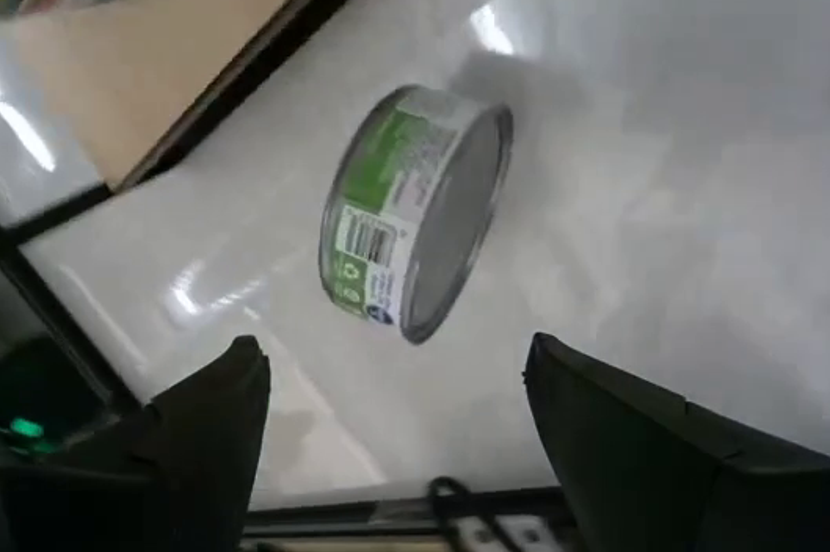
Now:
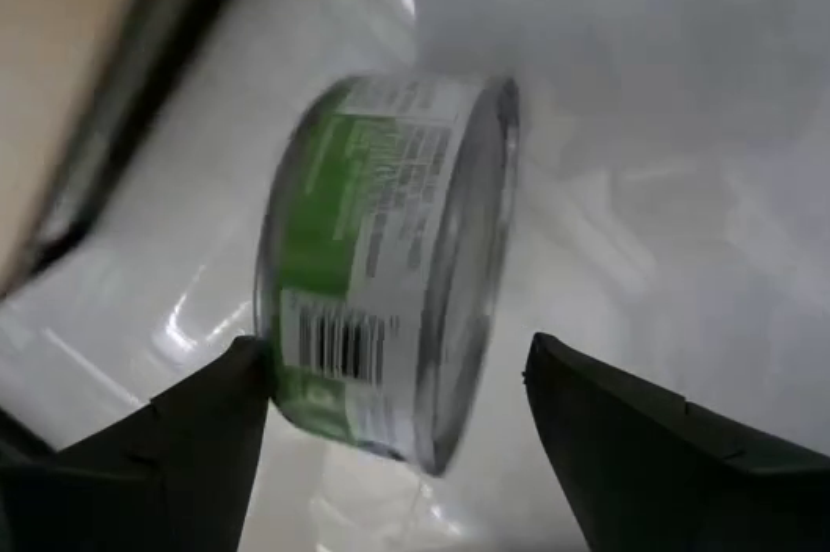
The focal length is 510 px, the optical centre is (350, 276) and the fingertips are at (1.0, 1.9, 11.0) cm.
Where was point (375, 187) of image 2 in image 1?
[408, 156]
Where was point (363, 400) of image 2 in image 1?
[376, 277]
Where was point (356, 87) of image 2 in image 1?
[410, 95]
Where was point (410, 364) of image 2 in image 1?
[406, 258]
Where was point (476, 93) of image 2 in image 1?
[476, 115]
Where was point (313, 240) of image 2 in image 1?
[366, 180]
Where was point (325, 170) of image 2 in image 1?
[382, 141]
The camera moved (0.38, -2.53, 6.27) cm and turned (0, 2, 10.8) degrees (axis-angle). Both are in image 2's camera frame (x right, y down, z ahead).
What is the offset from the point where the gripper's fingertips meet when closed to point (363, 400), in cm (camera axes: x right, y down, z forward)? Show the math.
In image 1: (376, 277)
Lens distortion: small
Without the rotation = (376, 277) rotated by (0, -2, -10.8) degrees = (358, 274)
Disparity in y = 274 − 400 = -126 px
Pixels from centre = 274 − 276 = -2 px
Depth = (focal length × move down − pixels from centre × move ahead) / disparity = (510 × (-2.53) − (-2) × 6.27) / (-126) = (-1290.3 − (-12.54)) / (-126) = -1277.76 / (-126) = 10.1 cm
Right of the camera = (x − centre x) × depth / focal length = (363 − 350) × 10.1 / 510 = 0.3 cm
Down from the camera = (y − centre y) × depth / focal length = (400 − 276) × 10.1 / 510 = 2.5 cm
From the fingertips = (right, down, depth) − fingertips = (0.3, 2.5, 10.1) − (1.0, 1.9, 11.0) = (-0.7, 0.6, -0.9) cm
Would closing now pinch that exact spot? yes
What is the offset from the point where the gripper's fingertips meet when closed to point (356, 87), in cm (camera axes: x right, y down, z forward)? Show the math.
In image 1: (410, 95)
Lens distortion: small, but the point shifts too little to triangulate reliably
Estimated depth ≈ 10.4 cm
Right of the camera = (x − centre x) × depth / focal length = (356 − 350) × 10.4 / 510 = 0.1 cm
Down from the camera = (y − centre y) × depth / focal length = (87 − 276) × 10.4 / 510 = -3.9 cm
From the fingertips = (right, down, depth) − fingertips = (0.1, -3.9, 10.4) − (1.0, 1.9, 11.0) = (-0.9, -5.8, -0.6) cm
Would closing now pinch that exact spot? no
